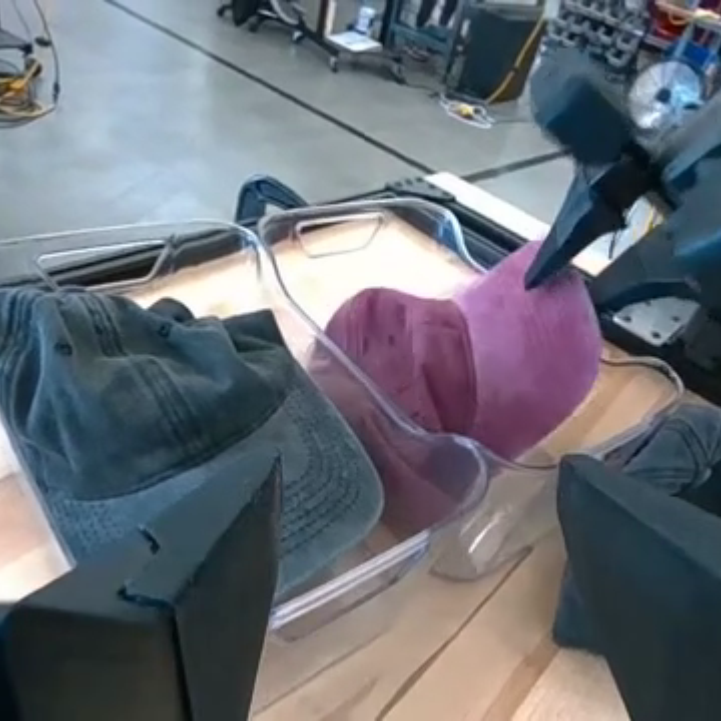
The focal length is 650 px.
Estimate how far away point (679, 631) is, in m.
0.074
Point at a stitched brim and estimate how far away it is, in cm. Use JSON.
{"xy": [331, 487], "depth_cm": 31.2}
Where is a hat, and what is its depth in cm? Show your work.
Position in the image: (145, 393)
Edges: (3, 420), (369, 464)
Apparent span = √((369 - 3)² + (464 - 420)²) = 369 px
True span ≈ 17.5 cm
Depth = focal length × true span / apparent span = 650 × 17.5 / 369 = 30.8 cm
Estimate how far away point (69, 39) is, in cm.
357.4
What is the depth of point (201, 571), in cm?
6.5
